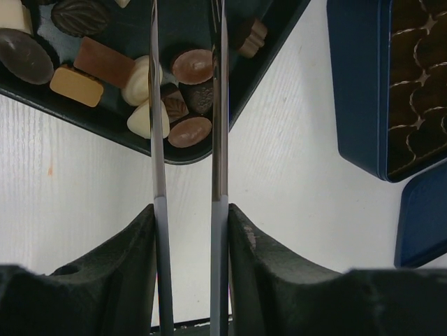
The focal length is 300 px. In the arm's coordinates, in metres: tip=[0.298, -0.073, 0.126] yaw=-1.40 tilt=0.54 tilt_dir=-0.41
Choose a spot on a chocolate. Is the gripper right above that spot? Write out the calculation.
Chocolate: pixel (104, 63)
Spot straight below the gripper: (149, 134)
Offset right in the picture ≈ -0.029 m
Offset up in the picture ≈ 0.059 m
Picture right, in the arm's axes = (cos(yaw), sin(yaw)) = (cos(-1.40), sin(-1.40)) = (0.170, -0.985)
Picture up, in the arm's axes = (-sin(yaw), cos(yaw)) = (0.985, 0.170)
Move = offset right × picture right + offset up × picture up = -0.029 × (0.170, -0.985) + 0.059 × (0.985, 0.170) = (0.053, 0.039) m
Goal = tip + move = (0.298, -0.073) + (0.053, 0.039) = (0.351, -0.034) m
Length of the move = √(0.053² + 0.039²) = 0.066 m
Lined up (within 0.02 m)? 0.066 ≥ 0.02, so no
